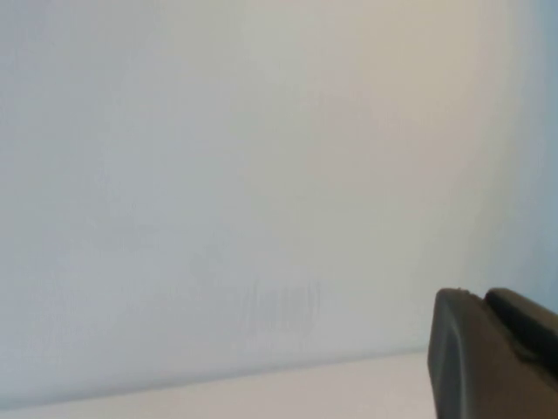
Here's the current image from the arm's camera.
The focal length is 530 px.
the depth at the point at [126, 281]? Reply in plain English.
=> Somewhere near 67.5 centimetres.
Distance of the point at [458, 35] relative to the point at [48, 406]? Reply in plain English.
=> It comes to 71.2 centimetres.
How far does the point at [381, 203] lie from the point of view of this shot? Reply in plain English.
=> The depth is 77.5 centimetres.
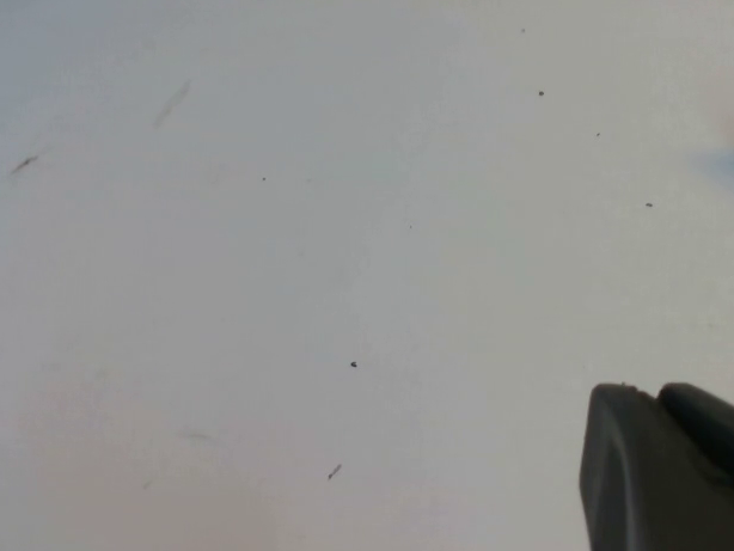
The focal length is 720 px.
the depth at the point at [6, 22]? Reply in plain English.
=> Somewhere near 55.2 centimetres.
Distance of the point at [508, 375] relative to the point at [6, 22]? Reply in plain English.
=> It comes to 48.3 centimetres.
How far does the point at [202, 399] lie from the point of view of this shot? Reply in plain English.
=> The depth is 28.1 centimetres.
